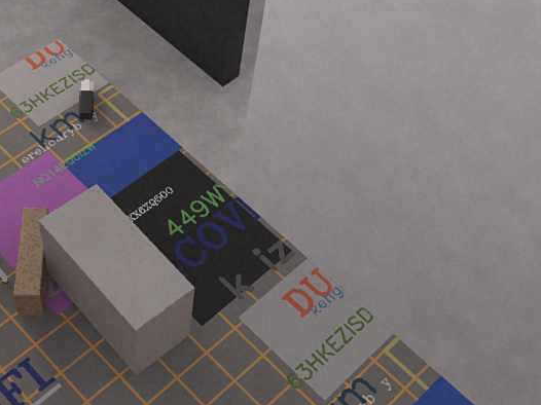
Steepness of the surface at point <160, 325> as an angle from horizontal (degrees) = 90
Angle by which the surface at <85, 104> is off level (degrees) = 2
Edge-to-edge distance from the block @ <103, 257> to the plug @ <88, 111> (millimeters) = 136
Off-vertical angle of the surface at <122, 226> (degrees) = 90
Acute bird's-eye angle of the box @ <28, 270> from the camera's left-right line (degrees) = 86
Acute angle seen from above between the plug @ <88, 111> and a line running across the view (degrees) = 85
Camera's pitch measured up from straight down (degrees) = 35
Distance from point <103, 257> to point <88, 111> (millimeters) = 220
